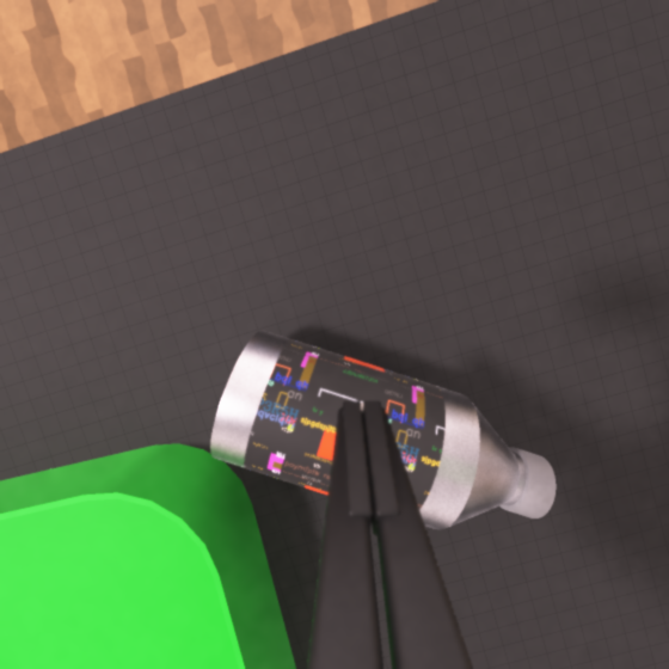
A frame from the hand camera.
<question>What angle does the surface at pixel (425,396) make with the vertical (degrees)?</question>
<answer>26°</answer>
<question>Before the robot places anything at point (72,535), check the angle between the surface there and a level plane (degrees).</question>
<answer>0°</answer>
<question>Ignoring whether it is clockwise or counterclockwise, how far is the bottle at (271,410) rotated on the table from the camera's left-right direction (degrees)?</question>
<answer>18°</answer>
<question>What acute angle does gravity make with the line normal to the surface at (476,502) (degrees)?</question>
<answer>34°</answer>
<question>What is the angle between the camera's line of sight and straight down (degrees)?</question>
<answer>4°</answer>
